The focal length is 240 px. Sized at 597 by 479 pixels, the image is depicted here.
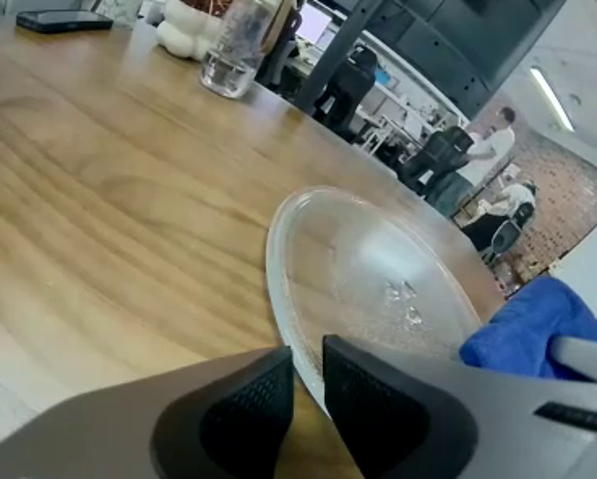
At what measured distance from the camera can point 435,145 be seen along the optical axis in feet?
7.29

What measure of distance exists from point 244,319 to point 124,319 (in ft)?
0.18

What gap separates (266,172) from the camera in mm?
221

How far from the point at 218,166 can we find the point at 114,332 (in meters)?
0.14

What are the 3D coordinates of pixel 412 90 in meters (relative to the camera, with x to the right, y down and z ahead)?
(1.634, -2.137, 2.951)

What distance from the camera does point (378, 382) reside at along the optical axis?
70 millimetres

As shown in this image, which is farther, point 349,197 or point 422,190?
point 422,190

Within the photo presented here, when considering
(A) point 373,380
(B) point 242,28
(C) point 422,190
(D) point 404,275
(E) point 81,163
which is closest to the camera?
(A) point 373,380

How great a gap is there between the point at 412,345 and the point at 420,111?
12.824 feet

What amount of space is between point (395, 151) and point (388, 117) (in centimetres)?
49.1

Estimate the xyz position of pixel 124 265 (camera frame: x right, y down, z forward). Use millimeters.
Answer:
(-79, 12, 99)

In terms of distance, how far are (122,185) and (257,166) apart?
12.1 centimetres

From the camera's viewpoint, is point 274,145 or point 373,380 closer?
point 373,380

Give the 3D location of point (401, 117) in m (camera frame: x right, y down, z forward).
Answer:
(1.414, -1.672, 2.977)

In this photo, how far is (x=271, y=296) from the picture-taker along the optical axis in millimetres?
128

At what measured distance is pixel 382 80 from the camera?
8.825ft

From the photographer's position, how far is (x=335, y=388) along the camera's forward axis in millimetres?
95

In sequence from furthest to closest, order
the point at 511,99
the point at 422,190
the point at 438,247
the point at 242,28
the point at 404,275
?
1. the point at 511,99
2. the point at 422,190
3. the point at 438,247
4. the point at 242,28
5. the point at 404,275

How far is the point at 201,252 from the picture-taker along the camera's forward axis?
128 millimetres

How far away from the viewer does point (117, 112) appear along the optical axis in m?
0.16

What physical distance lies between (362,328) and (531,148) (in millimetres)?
5455

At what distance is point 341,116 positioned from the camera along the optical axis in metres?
1.99
